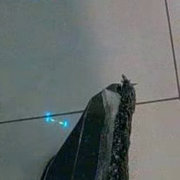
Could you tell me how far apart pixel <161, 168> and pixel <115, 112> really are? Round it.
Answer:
62 cm
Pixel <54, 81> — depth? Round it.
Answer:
71 cm
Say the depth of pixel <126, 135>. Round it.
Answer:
9 cm
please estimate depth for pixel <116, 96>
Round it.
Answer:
10 cm
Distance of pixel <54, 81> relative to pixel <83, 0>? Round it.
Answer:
17 cm
